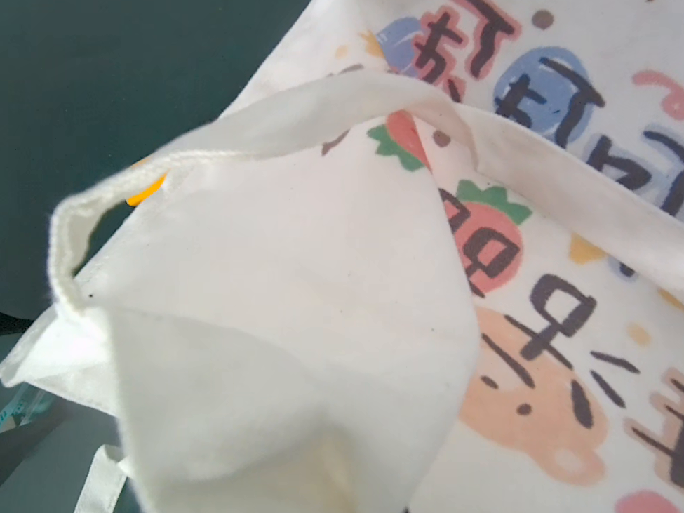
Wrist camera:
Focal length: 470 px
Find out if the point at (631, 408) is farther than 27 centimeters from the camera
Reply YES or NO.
NO
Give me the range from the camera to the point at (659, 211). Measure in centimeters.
Approximately 18.9 centimeters.
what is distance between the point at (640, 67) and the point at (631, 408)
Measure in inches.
My estimate is 5.4 inches.
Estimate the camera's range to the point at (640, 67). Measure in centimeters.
Roughly 20.3 centimeters from the viewpoint.
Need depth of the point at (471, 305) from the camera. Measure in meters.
I'd estimate 0.216 meters.
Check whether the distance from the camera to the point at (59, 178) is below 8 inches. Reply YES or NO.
NO
